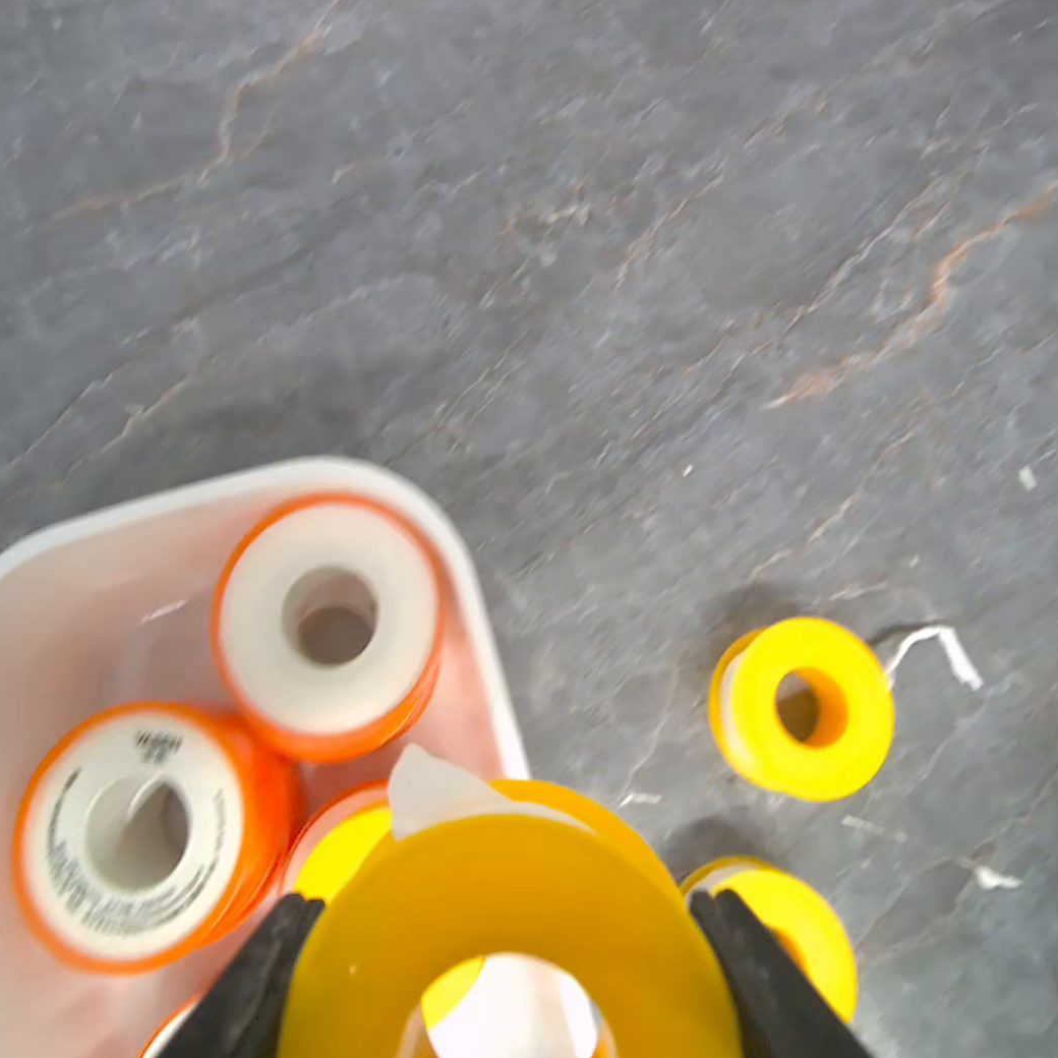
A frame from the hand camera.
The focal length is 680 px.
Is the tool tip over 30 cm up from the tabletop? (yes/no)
no

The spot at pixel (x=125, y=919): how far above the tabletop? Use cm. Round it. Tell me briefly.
Relative to the tabletop, the height of the spot at pixel (x=125, y=919) is 5 cm.

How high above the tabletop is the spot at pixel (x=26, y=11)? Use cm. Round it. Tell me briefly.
Relative to the tabletop, the height of the spot at pixel (x=26, y=11) is 0 cm.

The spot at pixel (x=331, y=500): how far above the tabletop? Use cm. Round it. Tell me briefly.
The spot at pixel (x=331, y=500) is 6 cm above the tabletop.

